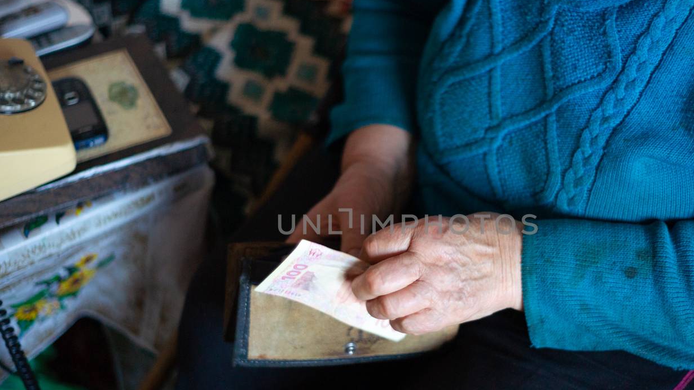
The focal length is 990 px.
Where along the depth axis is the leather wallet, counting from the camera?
85.6 centimetres
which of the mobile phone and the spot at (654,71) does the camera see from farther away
The mobile phone
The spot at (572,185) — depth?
83.9 centimetres
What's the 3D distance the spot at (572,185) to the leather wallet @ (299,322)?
26.2 centimetres
